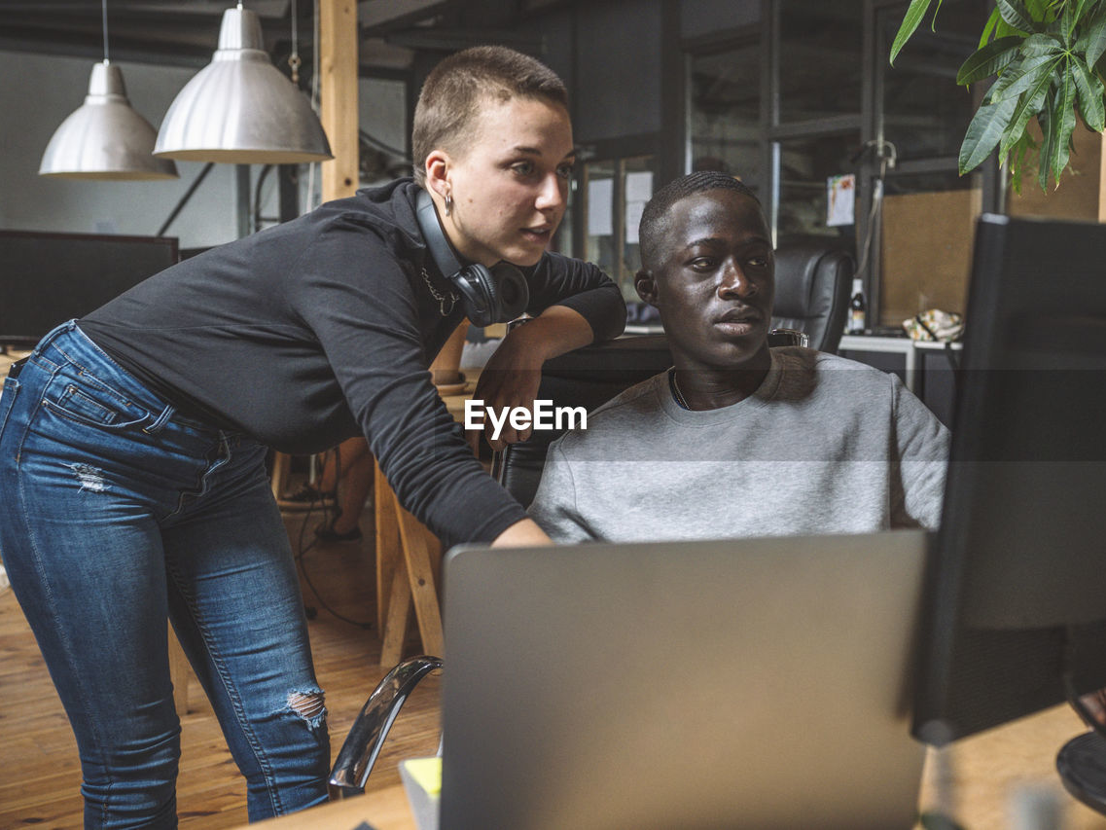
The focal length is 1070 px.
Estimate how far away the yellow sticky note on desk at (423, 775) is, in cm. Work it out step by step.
Edges: (424, 757), (424, 799)
True size: about 2.6 cm
Size in pixels = 799 - 757 = 42 px
Distance = focal length * true size / size in pixels = 1070 * 2.6 / 42 = 66.2 cm
